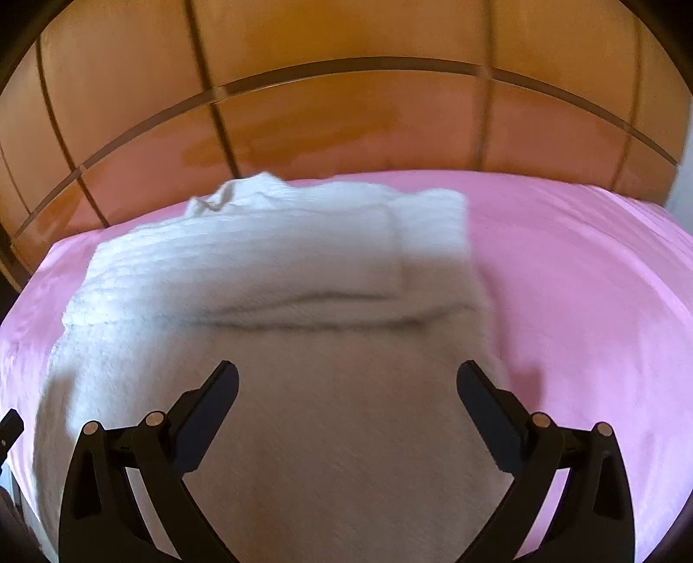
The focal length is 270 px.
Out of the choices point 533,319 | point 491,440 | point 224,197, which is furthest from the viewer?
point 224,197

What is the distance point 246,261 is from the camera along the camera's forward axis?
19.4cm

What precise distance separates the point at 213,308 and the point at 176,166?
33.6 cm

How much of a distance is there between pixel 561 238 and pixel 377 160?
276 millimetres

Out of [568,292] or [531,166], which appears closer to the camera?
[568,292]

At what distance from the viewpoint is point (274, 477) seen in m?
0.12

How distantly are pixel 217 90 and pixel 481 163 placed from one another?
409 mm

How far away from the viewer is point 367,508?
0.10 meters

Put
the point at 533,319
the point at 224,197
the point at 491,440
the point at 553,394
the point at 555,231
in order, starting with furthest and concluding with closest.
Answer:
the point at 224,197, the point at 555,231, the point at 533,319, the point at 553,394, the point at 491,440

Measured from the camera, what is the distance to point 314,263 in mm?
189

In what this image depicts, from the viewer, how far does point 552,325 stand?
0.529 feet

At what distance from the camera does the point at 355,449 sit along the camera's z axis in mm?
125

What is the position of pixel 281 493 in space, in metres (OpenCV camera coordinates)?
(-0.034, 0.109, 0.110)

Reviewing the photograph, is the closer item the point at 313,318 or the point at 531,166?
the point at 313,318

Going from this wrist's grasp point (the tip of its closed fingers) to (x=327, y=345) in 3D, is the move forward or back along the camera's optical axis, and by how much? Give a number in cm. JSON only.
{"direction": "forward", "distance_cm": 3.3}

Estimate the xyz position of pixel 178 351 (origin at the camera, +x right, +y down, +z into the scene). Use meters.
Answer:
(-0.126, 0.046, 0.168)

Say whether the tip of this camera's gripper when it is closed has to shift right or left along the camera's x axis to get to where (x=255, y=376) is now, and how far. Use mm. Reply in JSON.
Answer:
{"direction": "left", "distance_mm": 57}

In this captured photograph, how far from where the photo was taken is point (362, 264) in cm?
18.6

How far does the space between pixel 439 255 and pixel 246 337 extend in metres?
0.15

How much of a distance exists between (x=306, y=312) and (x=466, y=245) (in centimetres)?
13.3

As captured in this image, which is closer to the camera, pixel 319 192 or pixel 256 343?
pixel 256 343

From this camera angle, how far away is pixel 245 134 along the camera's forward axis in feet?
1.05

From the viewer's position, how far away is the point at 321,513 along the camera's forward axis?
102 millimetres

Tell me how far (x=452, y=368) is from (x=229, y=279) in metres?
0.16

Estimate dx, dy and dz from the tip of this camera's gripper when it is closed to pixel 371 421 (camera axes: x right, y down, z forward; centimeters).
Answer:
(1.3, 3.6, 0.5)

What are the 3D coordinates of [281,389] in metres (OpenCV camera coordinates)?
(-0.038, 0.059, 0.148)

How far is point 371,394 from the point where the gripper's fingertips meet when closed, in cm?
3.0
